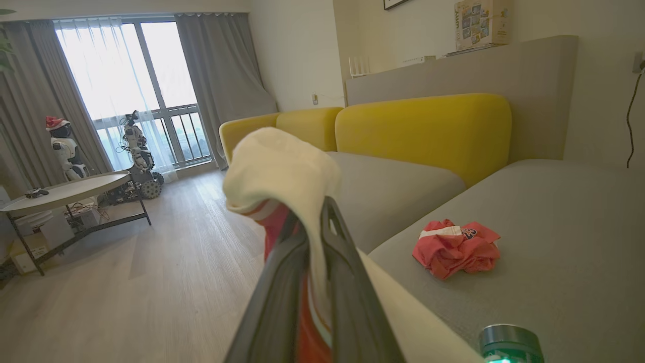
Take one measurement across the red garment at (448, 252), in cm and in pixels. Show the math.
Real size ≈ 16.0 cm
Opposite edges: (416, 259), (493, 243)
Size in pixels = √((493 − 416)² + (259 − 243)²) = 79 px
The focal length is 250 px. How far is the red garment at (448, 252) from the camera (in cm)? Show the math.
Distance = focal length × real size / size in pixels = 250 × 16.0 / 79 = 50.6 cm
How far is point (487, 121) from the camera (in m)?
1.08
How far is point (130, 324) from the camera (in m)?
1.02
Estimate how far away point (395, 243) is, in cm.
69.0
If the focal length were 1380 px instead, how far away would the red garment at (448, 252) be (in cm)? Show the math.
Distance = focal length × real size / size in pixels = 1380 × 16.0 / 79 = 279.5 cm
